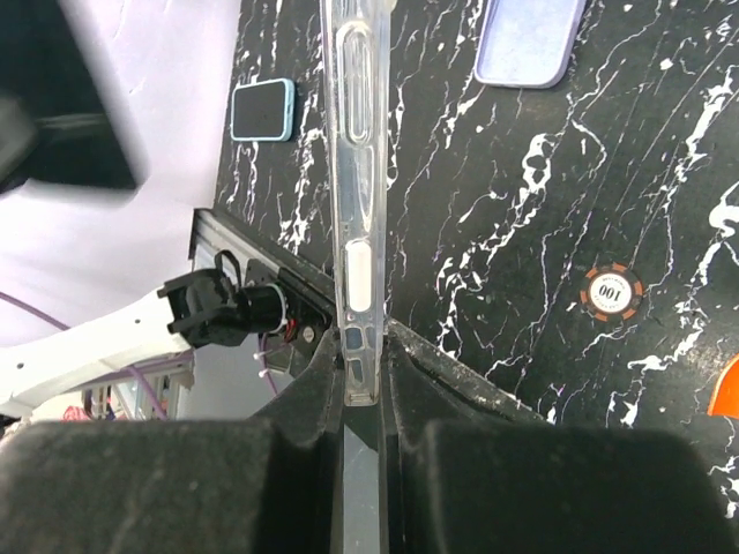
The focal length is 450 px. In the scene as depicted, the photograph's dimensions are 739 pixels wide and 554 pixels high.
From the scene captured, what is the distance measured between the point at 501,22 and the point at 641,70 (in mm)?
119

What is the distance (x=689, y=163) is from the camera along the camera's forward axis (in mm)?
272

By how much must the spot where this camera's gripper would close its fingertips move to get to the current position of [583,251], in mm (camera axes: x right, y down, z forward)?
(154, -42, 172)

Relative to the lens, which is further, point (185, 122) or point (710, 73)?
point (185, 122)

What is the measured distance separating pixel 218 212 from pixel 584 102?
0.596m

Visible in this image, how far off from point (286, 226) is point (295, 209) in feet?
0.095

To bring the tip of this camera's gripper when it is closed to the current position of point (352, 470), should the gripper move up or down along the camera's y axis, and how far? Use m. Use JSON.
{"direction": "down", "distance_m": 0.199}

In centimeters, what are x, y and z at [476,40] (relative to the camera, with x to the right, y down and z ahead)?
(8.9, -20.1, 37.6)

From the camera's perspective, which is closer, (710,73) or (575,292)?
(710,73)

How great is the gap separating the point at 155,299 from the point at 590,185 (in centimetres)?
44.4

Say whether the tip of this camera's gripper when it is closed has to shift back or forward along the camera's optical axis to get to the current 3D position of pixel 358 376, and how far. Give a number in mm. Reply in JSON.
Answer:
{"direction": "back", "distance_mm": 26}

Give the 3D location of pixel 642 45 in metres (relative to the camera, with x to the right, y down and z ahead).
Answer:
(0.175, -0.152, 0.287)

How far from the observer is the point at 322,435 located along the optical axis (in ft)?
0.230

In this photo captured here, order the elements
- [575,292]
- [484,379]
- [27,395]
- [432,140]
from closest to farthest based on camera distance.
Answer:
[575,292] → [484,379] → [432,140] → [27,395]

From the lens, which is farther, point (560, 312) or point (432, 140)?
point (432, 140)

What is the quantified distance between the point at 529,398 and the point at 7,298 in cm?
73.0

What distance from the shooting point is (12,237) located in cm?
63.9

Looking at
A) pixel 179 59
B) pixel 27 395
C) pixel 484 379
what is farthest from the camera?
pixel 179 59

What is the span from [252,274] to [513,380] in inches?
16.76

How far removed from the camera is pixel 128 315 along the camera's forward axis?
0.494 metres

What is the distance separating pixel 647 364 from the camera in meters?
0.294

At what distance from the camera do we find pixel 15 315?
684 millimetres

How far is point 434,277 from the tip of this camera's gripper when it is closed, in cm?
27.9

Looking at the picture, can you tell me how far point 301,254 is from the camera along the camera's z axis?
57.4 centimetres

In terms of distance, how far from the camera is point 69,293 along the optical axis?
2.362ft

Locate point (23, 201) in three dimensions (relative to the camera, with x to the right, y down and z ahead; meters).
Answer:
(-0.489, -0.113, 0.631)

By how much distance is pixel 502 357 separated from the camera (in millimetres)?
373
